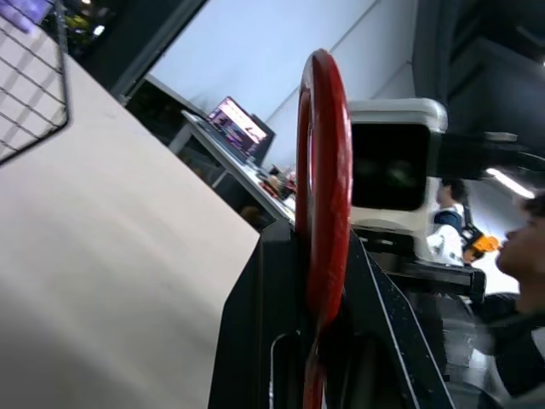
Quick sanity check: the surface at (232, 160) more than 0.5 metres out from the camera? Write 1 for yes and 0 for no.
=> 1
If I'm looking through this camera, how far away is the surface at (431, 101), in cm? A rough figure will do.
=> 13 centimetres
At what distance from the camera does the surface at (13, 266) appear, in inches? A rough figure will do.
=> 7 inches
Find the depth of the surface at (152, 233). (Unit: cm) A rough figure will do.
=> 32 centimetres
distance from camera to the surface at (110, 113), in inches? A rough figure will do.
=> 20 inches
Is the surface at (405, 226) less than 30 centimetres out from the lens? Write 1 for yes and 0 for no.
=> 1
